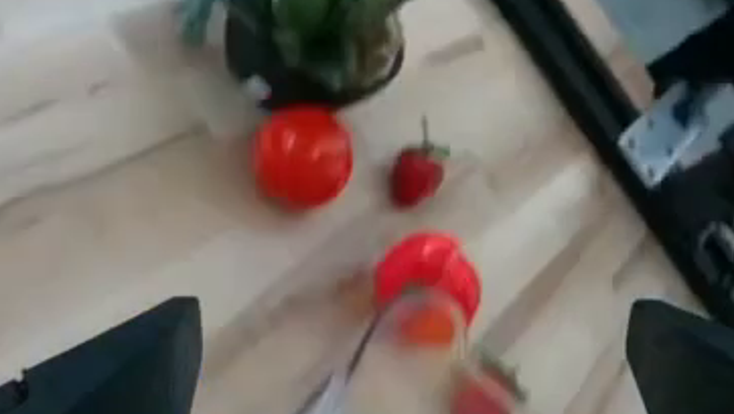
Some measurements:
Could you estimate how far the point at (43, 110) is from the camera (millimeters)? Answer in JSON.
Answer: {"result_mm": 305}
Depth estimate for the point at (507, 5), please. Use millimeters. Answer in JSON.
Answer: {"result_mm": 573}
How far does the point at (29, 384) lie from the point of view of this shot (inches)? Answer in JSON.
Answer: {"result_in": 2.8}
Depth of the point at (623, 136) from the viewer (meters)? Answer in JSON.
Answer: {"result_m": 0.569}
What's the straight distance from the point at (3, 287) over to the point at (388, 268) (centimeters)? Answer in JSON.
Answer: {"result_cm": 18.1}
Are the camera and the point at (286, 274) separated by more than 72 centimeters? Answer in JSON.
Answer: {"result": false}
